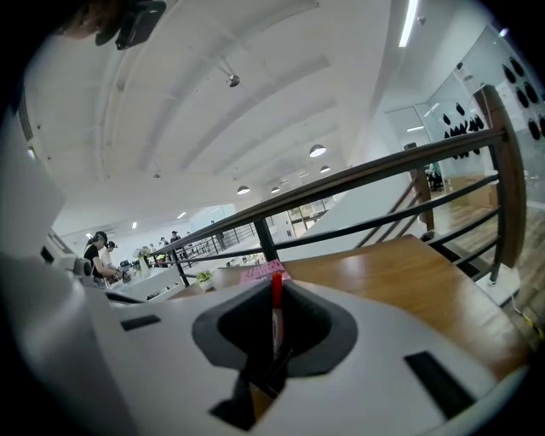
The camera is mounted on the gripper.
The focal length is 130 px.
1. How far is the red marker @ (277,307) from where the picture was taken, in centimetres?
That's 9.6 cm.
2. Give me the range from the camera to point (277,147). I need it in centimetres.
Roughly 443.8 cm.
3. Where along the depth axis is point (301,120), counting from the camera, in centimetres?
Close to 337.3 cm.
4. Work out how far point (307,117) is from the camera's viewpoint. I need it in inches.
The depth is 130.5 in.
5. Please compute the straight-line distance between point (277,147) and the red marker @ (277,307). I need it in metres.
It's about 5.082 m.
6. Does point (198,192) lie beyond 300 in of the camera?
No
